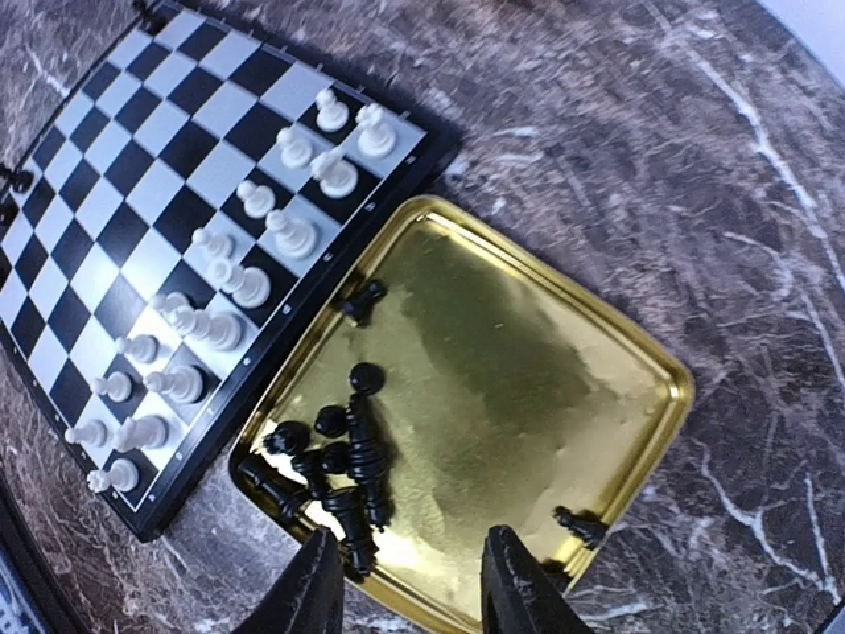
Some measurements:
Question: What planar move lines the claw up with the board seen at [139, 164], no forward motion?
[A] right: 17 cm / up: 7 cm [B] left: 17 cm / up: 7 cm [C] left: 17 cm / down: 7 cm [D] right: 17 cm / down: 7 cm
Answer: B

Question: Depth to the board, please.
[A] 46 cm [B] 23 cm
Answer: B

Question: teleop check: sideways distance from claw to the yellow tray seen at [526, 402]?
[A] left: 5 cm [B] right: 5 cm
Answer: B

Question: In this wrist-cam shot, is the black pawn seen at [288, 439] on the left or the right side of the fingers?
[A] left [B] right
Answer: A

